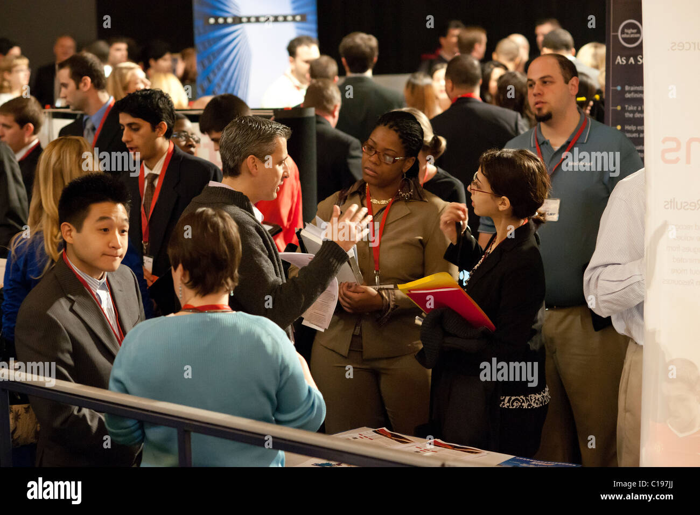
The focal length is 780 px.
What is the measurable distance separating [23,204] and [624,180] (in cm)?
338

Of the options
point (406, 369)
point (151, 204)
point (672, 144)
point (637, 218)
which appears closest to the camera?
point (672, 144)

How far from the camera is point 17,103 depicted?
16.4ft

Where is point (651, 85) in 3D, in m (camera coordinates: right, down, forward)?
(0.76, -0.43, 1.96)

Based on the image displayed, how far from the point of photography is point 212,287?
5.76 feet

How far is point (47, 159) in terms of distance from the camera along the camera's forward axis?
2.95 m

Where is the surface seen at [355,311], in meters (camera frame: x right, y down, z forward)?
(0.02, 0.20, 2.81)

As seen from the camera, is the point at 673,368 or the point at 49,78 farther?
the point at 49,78

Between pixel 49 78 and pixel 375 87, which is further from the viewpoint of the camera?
pixel 49 78

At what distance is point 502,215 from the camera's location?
8.57 feet

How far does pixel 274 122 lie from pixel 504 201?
803 millimetres

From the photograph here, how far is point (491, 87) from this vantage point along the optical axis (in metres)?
6.28

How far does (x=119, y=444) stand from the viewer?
2.04 meters

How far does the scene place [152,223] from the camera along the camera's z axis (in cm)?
347

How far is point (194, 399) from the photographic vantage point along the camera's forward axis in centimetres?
172

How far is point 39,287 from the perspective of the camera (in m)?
2.20

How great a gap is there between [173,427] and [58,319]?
26.3 inches

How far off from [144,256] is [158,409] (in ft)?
6.33

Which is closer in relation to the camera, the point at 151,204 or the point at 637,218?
the point at 637,218

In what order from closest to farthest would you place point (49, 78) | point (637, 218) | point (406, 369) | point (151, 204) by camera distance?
point (637, 218), point (406, 369), point (151, 204), point (49, 78)

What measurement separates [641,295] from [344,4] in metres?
9.25

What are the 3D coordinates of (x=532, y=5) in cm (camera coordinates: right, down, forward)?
(234, -323, 996)

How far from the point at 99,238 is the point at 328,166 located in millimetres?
2334
